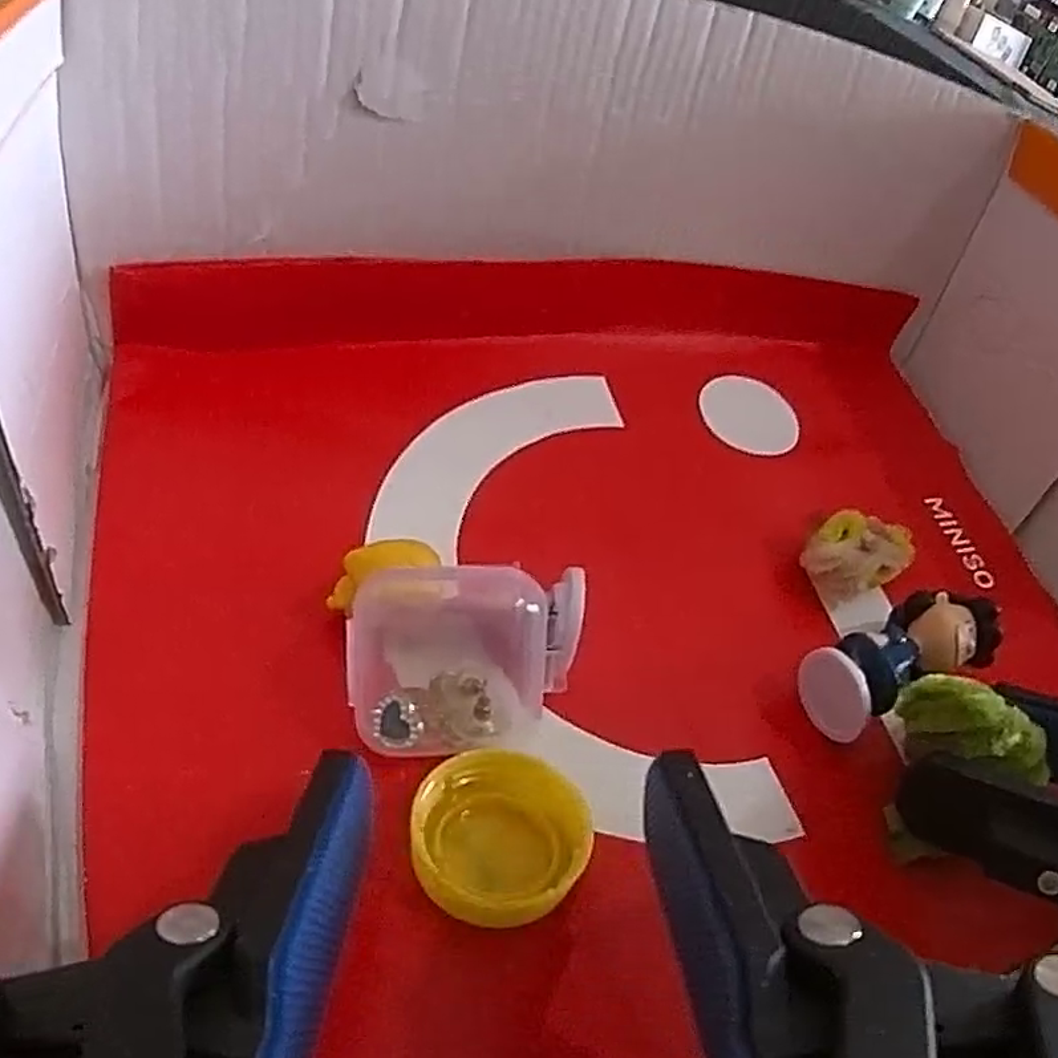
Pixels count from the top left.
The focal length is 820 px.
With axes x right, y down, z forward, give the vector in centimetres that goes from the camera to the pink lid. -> (-1.0, 1.8, 14.3)
